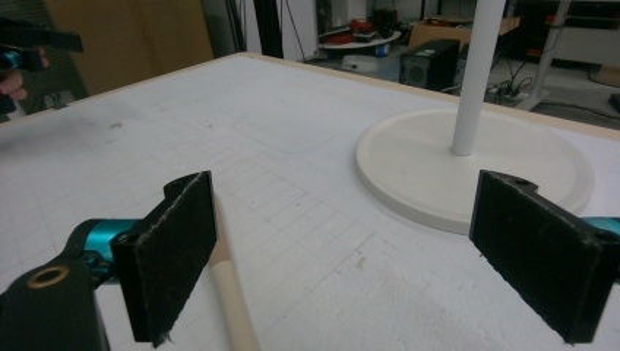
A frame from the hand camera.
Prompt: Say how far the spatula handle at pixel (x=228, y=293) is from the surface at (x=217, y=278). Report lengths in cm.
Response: 1.5cm

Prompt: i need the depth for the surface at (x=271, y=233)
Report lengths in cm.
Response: 26.1cm

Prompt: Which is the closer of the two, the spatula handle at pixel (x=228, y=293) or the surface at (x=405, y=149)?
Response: The spatula handle at pixel (x=228, y=293)

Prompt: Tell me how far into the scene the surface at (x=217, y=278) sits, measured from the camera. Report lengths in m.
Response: 0.216m

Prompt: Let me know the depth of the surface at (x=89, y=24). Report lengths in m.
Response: 1.572m

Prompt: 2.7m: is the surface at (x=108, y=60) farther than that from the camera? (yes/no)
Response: No

